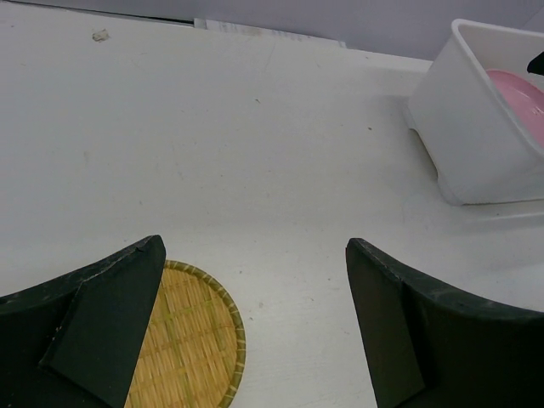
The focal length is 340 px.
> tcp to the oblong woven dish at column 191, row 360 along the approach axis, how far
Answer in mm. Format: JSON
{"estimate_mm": 10}
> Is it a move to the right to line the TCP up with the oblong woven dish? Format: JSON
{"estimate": false}
